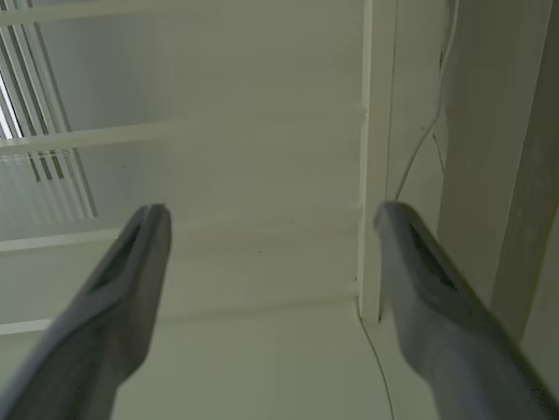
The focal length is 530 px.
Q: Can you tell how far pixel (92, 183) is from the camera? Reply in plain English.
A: Pixel (92, 183) sits about 107.3 centimetres away.
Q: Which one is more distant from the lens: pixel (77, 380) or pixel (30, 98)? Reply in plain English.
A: Pixel (30, 98) sits farther back.
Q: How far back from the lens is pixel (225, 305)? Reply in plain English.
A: Pixel (225, 305) sits about 104.2 centimetres away.
